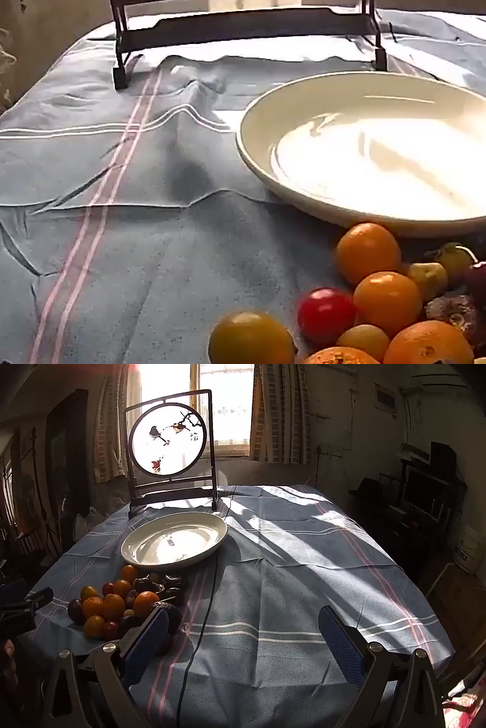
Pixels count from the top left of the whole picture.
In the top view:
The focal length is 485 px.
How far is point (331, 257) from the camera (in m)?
0.303
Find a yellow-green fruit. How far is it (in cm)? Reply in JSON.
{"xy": [251, 346], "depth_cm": 21.9}
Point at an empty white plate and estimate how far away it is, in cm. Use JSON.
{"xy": [392, 151], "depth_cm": 39.1}
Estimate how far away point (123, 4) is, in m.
0.593
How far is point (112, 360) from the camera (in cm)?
25.3
